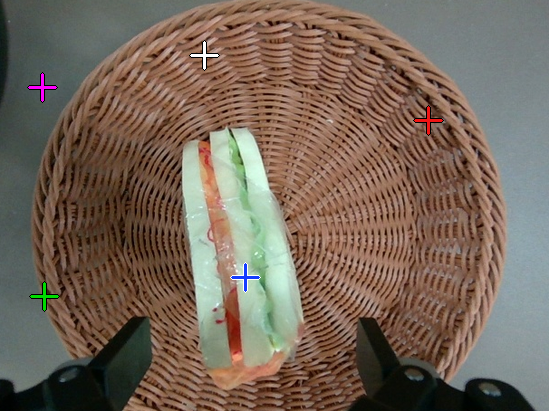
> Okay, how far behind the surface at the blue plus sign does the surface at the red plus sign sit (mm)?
47
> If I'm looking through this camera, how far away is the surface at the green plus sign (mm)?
225
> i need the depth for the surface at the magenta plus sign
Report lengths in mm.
264
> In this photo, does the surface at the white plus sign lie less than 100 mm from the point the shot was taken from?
No.
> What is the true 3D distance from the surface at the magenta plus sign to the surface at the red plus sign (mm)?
273
